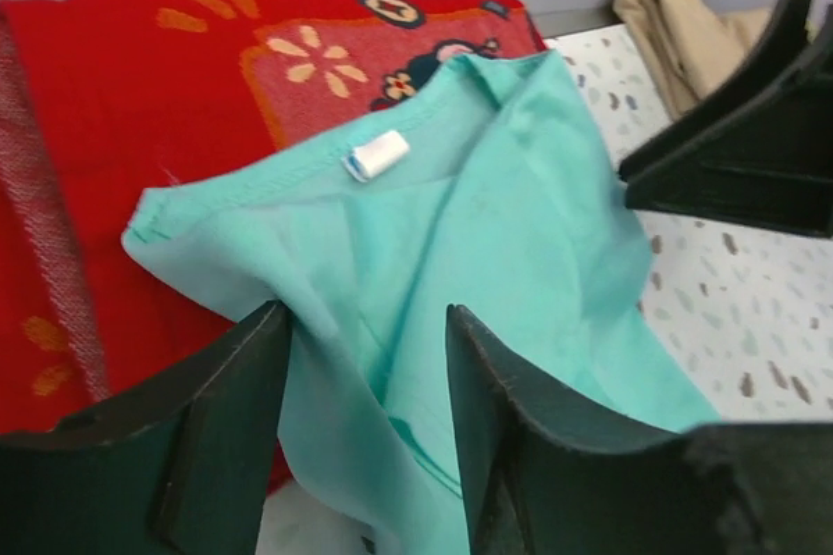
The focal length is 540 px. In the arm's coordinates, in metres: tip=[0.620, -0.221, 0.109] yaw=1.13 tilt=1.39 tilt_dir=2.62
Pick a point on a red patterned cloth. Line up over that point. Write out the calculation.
Red patterned cloth: at (98, 138)
Spot straight below the gripper: (349, 330)
Gap right in the picture ≈ -0.083 m
Gap up in the picture ≈ 0.060 m
Picture right, in the arm's axes = (cos(yaw), sin(yaw)) = (cos(1.13), sin(1.13)) = (0.427, 0.904)
Picture up, in the arm's axes = (-sin(yaw), cos(yaw)) = (-0.904, 0.427)
Move = gap right × picture right + gap up × picture up = -0.083 × (0.427, 0.904) + 0.060 × (-0.904, 0.427) = (-0.090, -0.049) m
New position = tip + move = (0.620, -0.221) + (-0.090, -0.049) = (0.530, -0.270) m
Distance to move = √((-0.090)² + (-0.049)²) = 0.102 m
Lined up to begin with (within 0.02 m)? 0.102 ≥ 0.02, so no
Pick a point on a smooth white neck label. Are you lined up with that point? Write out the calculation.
Smooth white neck label: at (377, 156)
Spot straight below the gripper: (349, 330)
Gap right in the picture ≈ 0.013 m
Gap up in the picture ≈ 0.077 m
Picture right, in the arm's axes = (cos(yaw), sin(yaw)) = (cos(1.13), sin(1.13)) = (0.427, 0.904)
Picture up, in the arm's axes = (-sin(yaw), cos(yaw)) = (-0.904, 0.427)
Move = gap right × picture right + gap up × picture up = 0.013 × (0.427, 0.904) + 0.077 × (-0.904, 0.427) = (-0.064, 0.045) m
New position = tip + move = (0.620, -0.221) + (-0.064, 0.045) = (0.556, -0.176) m
Distance to move = √((-0.064)² + 0.045²) = 0.078 m
Lined up (within 0.02 m)? 0.078 ≥ 0.02, so no
